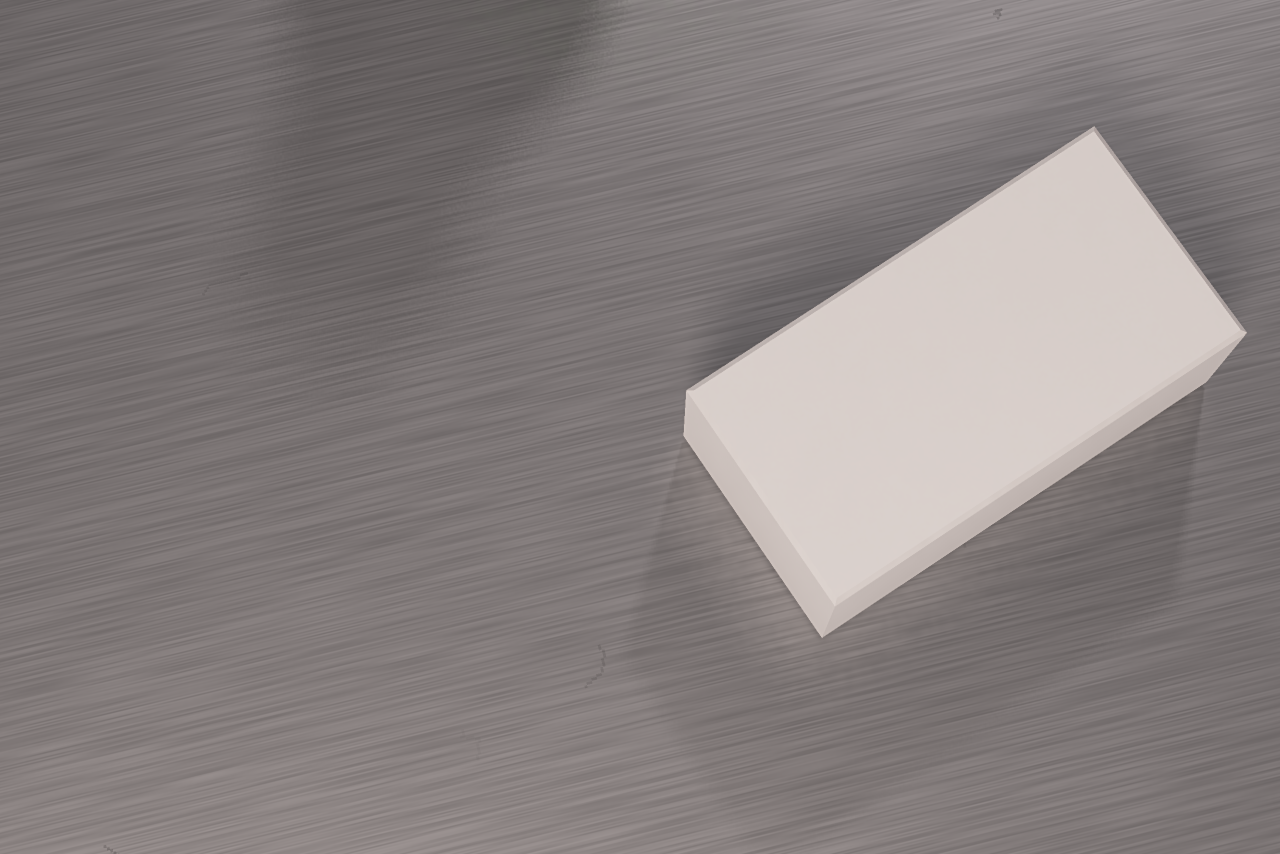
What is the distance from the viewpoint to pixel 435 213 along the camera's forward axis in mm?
446

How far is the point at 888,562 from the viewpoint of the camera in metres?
0.400

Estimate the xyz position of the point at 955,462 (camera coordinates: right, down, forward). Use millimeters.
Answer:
(46, 5, 403)

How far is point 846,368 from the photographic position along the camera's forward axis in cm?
40.7

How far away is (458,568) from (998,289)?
0.095m

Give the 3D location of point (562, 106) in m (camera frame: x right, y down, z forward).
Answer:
(-0.013, -0.053, 0.450)

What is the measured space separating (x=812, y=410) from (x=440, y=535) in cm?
6.7

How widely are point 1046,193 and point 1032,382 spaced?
1.16 inches

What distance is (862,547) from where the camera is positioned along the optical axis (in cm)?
40.1

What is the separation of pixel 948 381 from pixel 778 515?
0.106 ft

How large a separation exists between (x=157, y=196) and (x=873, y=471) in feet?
0.422

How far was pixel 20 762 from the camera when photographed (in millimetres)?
426

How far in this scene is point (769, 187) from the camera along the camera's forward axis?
0.447m

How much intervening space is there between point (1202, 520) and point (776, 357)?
7.8 centimetres

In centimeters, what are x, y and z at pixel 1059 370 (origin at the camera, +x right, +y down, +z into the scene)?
(6.2, -0.8, 40.7)

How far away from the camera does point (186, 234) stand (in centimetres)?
44.5

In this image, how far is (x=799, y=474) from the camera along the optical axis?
15.87 inches

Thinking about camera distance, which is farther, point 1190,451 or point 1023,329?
point 1190,451

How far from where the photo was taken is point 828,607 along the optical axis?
40.5 cm

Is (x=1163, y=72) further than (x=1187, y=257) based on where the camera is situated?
Yes
